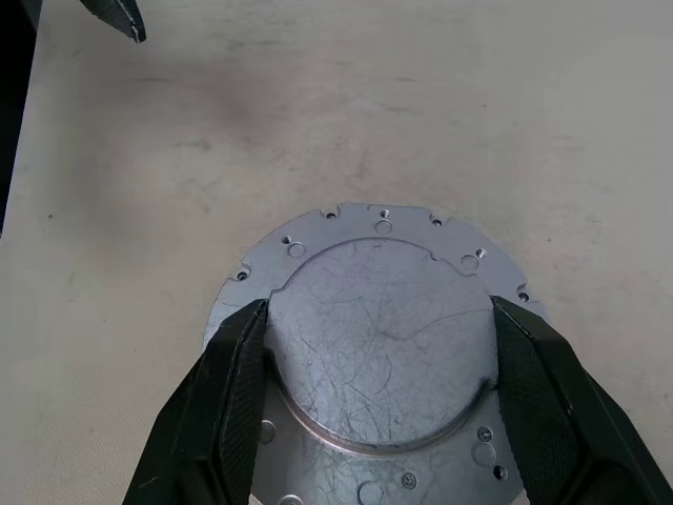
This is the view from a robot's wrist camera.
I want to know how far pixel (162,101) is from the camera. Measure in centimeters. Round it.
It's 20 cm away.
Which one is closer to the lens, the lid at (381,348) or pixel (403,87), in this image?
The lid at (381,348), I think.
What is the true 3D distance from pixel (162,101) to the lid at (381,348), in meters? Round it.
About 0.17 m apart.
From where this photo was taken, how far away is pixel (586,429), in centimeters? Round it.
It's about 6 cm away.
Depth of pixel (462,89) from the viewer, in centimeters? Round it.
About 19 cm from the camera.
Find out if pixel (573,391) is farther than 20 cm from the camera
no
